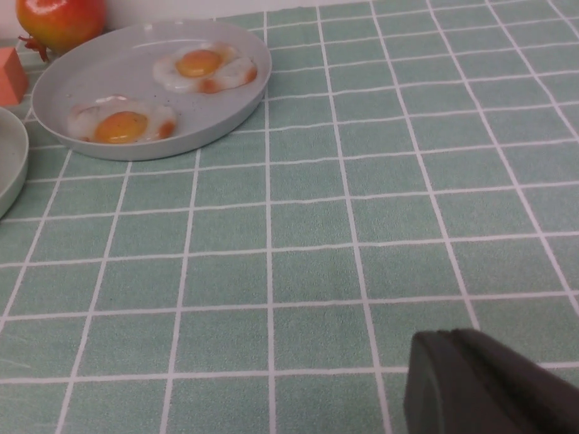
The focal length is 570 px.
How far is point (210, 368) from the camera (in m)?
0.27
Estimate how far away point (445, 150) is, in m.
0.36
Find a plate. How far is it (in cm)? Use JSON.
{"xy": [104, 70], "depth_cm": 49.8}
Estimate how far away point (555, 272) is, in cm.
28.5
